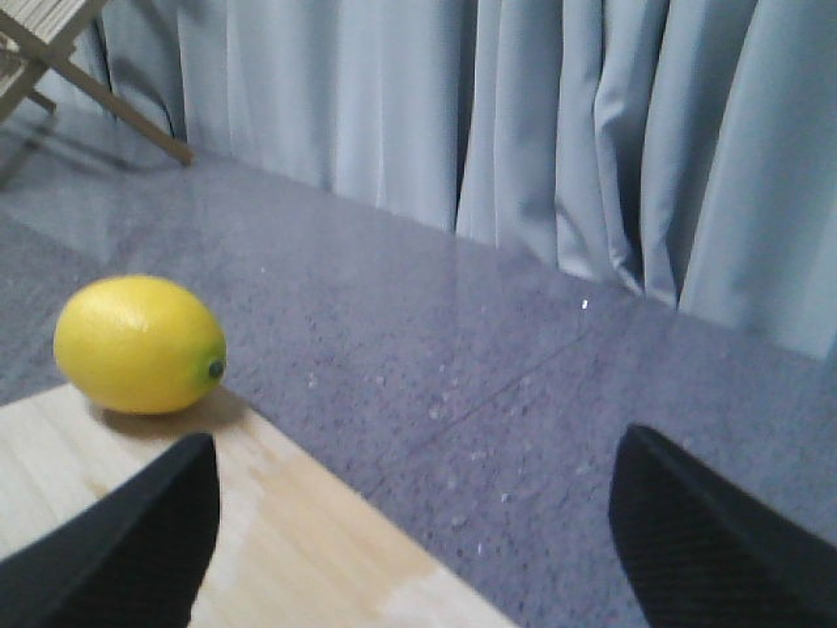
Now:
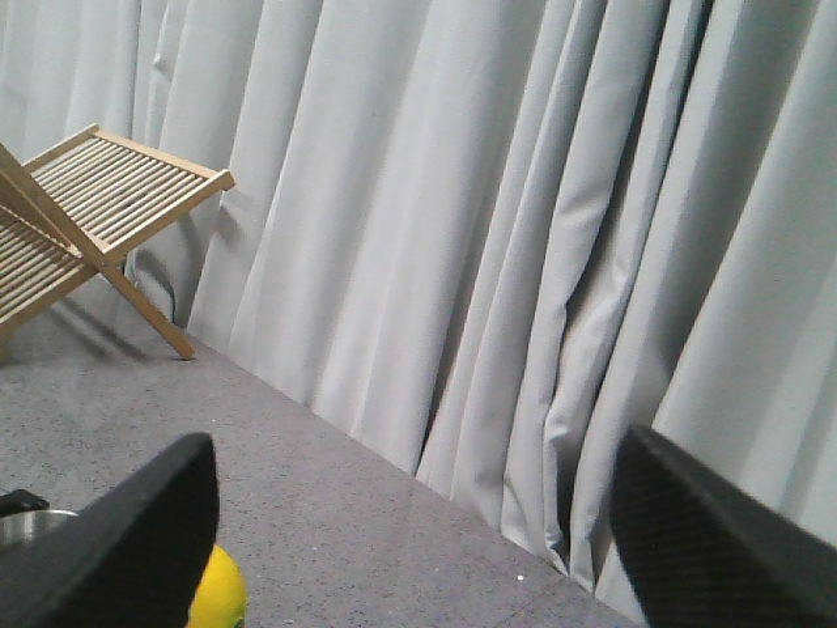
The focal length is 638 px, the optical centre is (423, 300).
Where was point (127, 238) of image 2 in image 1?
[68, 21]
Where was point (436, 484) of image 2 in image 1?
[478, 233]
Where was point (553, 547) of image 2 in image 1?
[622, 265]
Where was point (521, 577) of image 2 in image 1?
[585, 304]
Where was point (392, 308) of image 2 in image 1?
[388, 34]
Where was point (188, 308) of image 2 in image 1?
[182, 115]
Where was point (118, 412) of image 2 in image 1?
[109, 217]
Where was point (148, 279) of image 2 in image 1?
[132, 92]
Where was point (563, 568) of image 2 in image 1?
[636, 287]
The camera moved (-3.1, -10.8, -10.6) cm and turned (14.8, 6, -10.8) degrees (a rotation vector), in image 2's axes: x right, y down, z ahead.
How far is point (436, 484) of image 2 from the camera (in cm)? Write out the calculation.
In image 1: (478, 233)
Lens distortion: small
Without the rotation = (478, 233) rotated by (-14.8, -6, 10.8) degrees = (407, 403)
Disparity in y = 403 - 484 = -81 px
Pixels from centre = 403 - 300 = 103 px
Depth = (focal length * move down - pixels from centre * move ahead) / disparity = (638 * (-10.8) - 103 * (-10.6)) / (-81) = (-6890.4 - (-1091.8)) / (-81) = -5798.6 / (-81) = 71.6 cm
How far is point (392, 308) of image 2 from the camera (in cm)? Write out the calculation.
In image 1: (388, 34)
Lens distortion: small
Without the rotation = (388, 34) rotated by (-14.8, -6, 10.8) degrees = (358, 203)
Disparity in y = 203 - 308 = -105 px
Pixels from centre = 203 - 300 = -97 px
Depth = (focal length * move down - pixels from centre * move ahead) / disparity = (638 * (-10.8) - (-97) * (-10.6)) / (-105) = (-6890.4 - 1028.2) / (-105) = -7918.6 / (-105) = 75.4 cm
